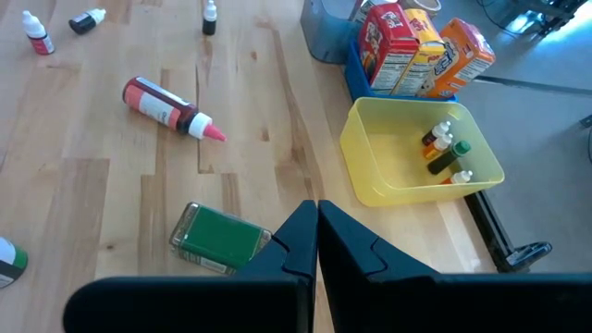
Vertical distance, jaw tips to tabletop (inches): 8.3
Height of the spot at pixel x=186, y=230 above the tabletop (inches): 1.8
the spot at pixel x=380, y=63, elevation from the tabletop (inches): 3.5
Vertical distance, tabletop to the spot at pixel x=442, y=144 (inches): 1.4
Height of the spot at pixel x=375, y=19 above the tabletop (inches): 4.5
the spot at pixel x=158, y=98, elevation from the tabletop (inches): 1.3
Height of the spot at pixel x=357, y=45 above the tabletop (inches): 2.3
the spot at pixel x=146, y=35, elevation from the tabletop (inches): 0.0
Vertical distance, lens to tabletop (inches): 12.1
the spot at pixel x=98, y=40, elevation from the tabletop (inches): 0.0
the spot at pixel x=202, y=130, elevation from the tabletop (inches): 0.9
